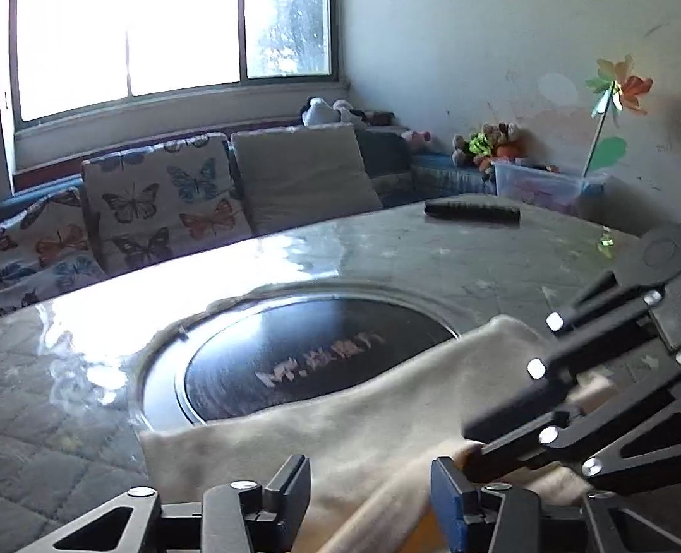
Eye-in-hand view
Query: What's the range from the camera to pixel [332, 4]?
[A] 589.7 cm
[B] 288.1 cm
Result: [B] 288.1 cm
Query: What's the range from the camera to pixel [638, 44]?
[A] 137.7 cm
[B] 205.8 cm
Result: [A] 137.7 cm
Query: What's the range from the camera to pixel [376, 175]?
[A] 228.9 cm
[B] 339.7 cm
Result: [A] 228.9 cm
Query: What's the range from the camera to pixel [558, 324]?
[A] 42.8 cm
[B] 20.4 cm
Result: [B] 20.4 cm
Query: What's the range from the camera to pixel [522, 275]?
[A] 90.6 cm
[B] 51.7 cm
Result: [B] 51.7 cm
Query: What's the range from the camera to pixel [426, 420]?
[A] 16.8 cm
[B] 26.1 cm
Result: [B] 26.1 cm
